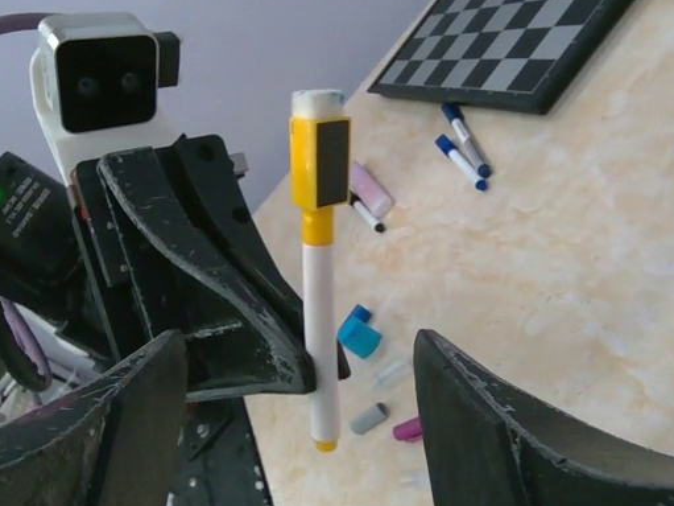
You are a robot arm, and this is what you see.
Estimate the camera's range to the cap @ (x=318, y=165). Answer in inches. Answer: I'd estimate 5.8 in.
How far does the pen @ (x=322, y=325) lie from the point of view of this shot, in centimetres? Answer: That's 17.0 cm.
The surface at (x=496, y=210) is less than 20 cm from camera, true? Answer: Nope
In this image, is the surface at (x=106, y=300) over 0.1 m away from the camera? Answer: Yep
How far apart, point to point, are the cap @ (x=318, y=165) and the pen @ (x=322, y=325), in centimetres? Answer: 4.9 cm
